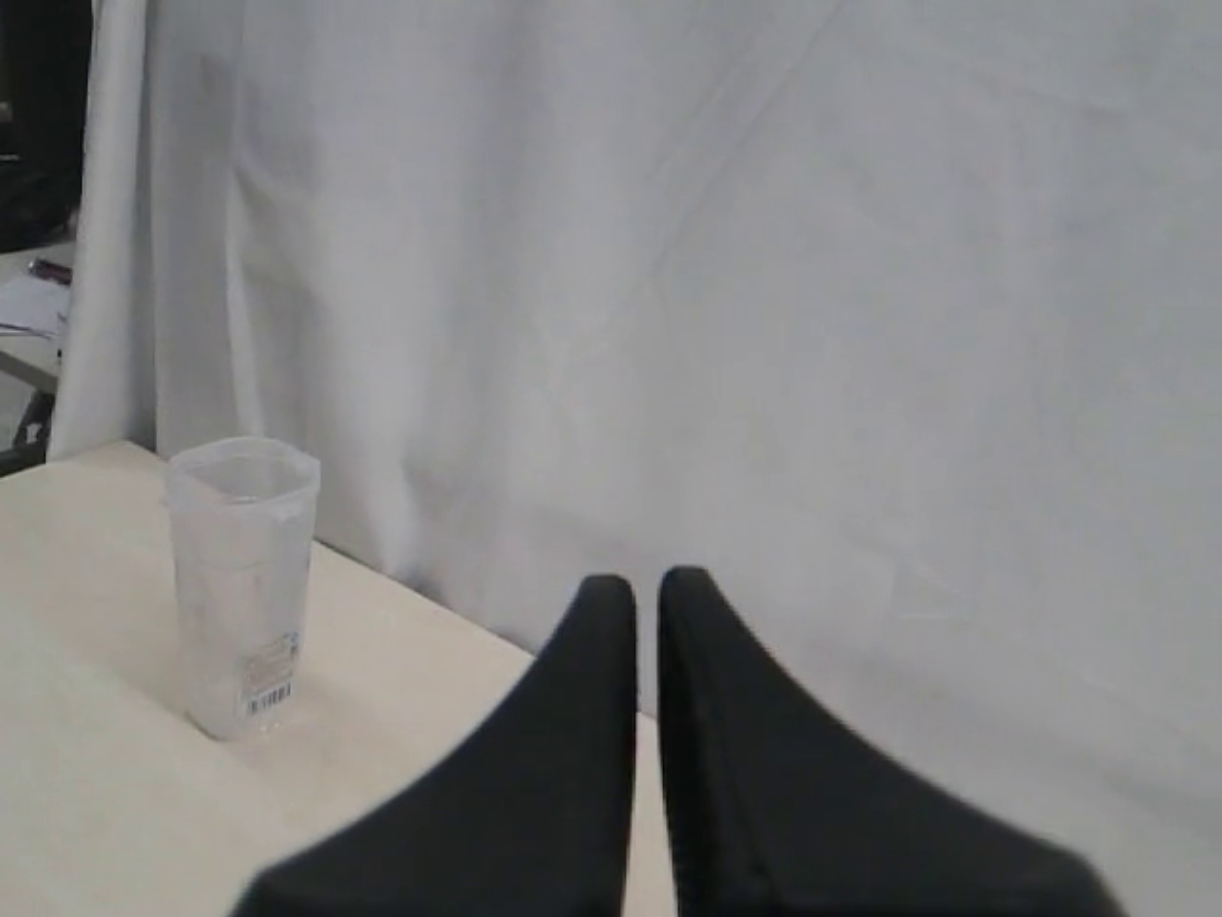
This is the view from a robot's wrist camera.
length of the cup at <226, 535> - 18.3 centimetres
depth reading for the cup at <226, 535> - 52.8 centimetres
